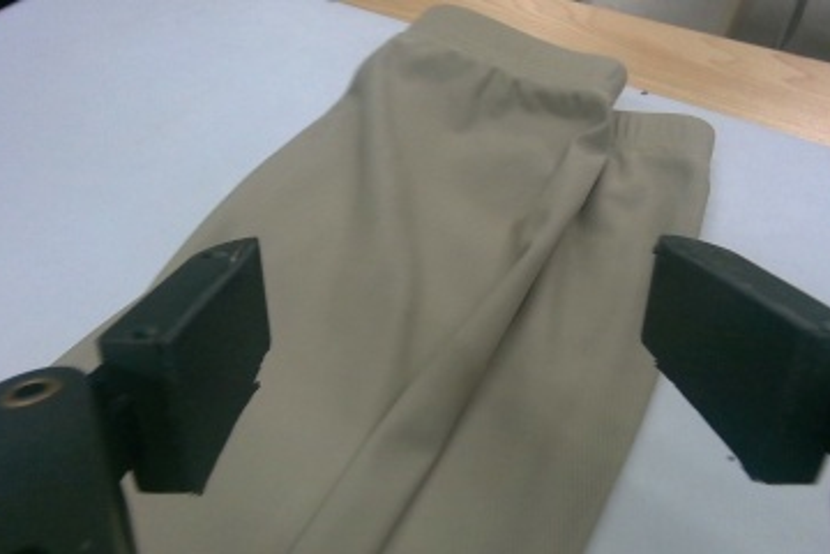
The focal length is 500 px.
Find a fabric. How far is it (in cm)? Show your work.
Pixel: (457, 213)
Edge pixels: (185, 246), (652, 382)
Span in the image = √((652 - 185)² + (382 - 246)²) = 486 px
Actual span ≈ 18.4 cm
Distance = focal length · actual span / span in the image = 500 · 18.4 / 486 = 18.9 cm
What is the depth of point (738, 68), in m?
0.282
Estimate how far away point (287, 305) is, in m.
0.187
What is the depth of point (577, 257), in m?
0.189
